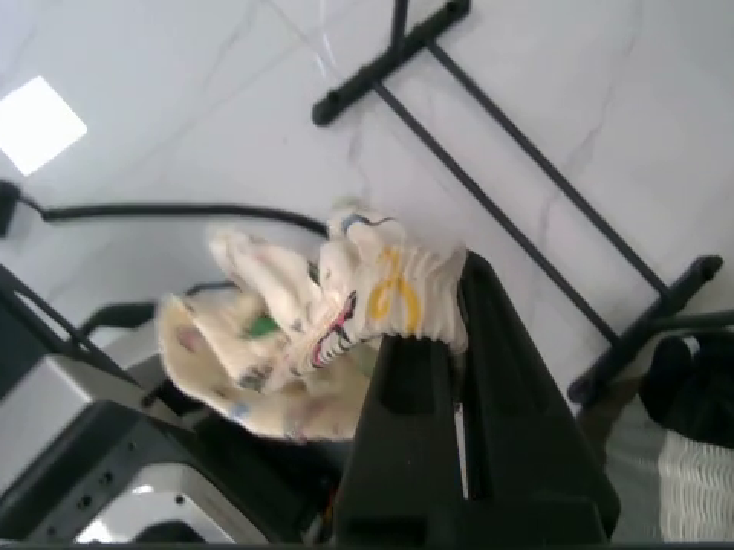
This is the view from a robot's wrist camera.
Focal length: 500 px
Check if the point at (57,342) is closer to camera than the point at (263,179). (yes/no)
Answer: yes
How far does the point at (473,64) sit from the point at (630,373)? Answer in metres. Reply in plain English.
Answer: About 0.674 m apart.
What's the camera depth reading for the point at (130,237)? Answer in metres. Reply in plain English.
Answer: Its depth is about 0.912 m.
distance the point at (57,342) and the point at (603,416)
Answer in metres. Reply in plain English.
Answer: That's roughly 0.769 m.
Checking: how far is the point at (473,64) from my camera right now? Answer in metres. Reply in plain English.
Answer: 0.980 m from the camera.
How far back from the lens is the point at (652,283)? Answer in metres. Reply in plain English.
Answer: Roughly 0.921 m from the viewpoint.
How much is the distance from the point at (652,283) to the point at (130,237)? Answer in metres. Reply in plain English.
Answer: About 0.982 m apart.
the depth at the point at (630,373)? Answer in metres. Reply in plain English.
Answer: Roughly 0.878 m from the viewpoint.
